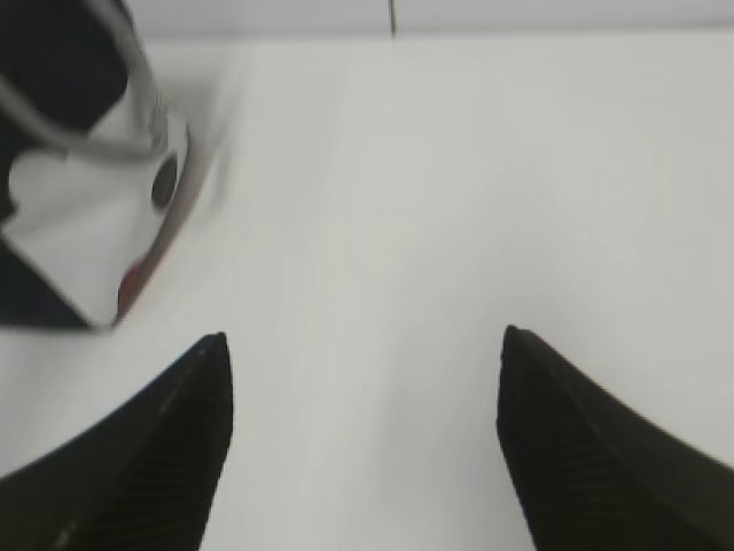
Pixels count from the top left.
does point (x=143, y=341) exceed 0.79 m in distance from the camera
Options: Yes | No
No
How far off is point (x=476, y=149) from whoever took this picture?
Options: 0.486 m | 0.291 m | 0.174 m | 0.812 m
0.486 m
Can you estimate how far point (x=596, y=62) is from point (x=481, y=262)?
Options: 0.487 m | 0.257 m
0.257 m
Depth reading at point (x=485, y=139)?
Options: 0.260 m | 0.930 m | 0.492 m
0.492 m
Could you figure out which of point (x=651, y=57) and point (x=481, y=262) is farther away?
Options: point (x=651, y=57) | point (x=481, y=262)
point (x=651, y=57)
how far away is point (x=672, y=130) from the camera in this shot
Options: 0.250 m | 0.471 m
0.471 m
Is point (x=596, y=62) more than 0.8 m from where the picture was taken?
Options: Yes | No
No
